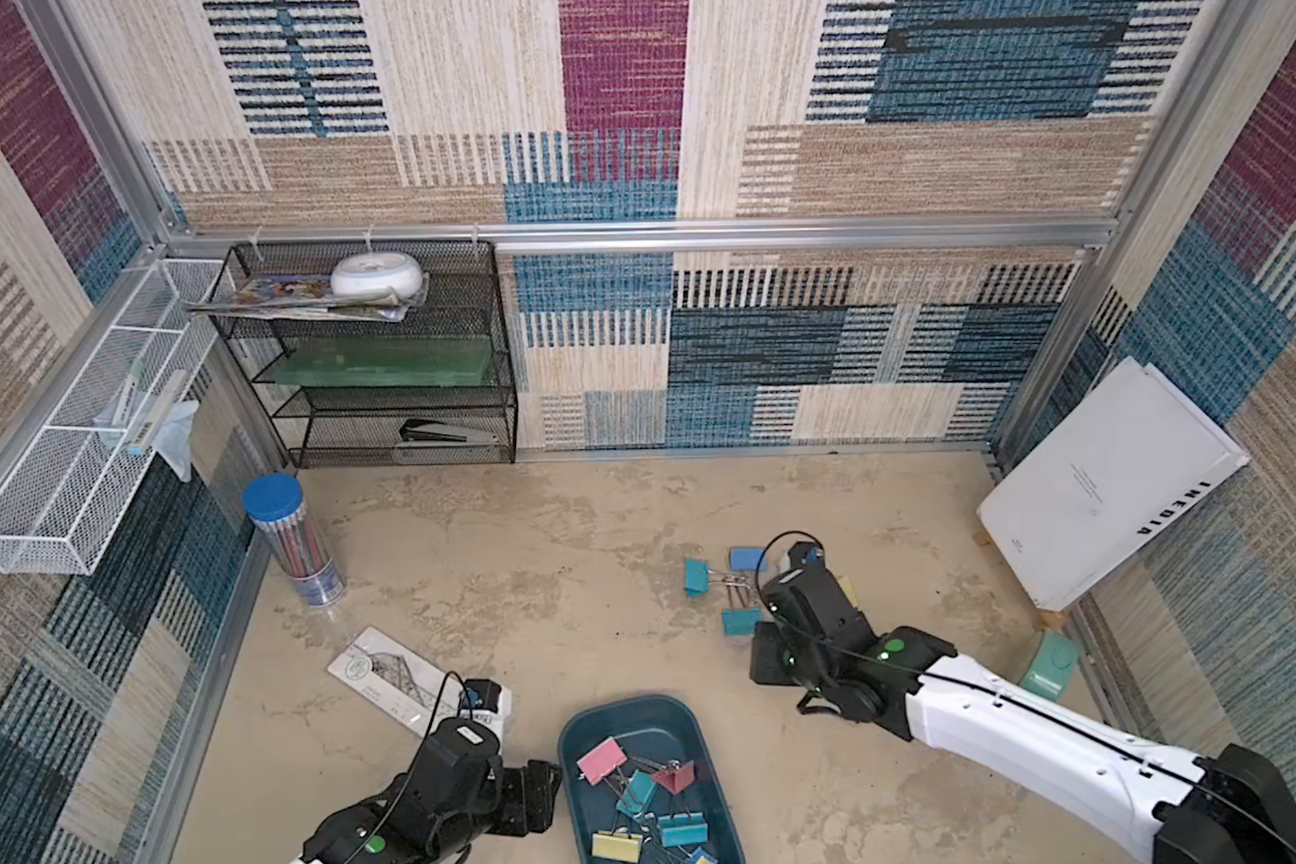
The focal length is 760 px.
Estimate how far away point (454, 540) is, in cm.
113.1
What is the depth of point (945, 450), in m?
1.254
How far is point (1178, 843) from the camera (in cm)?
41.6
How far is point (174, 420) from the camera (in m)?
0.802
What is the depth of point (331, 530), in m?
1.149
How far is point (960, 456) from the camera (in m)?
1.232
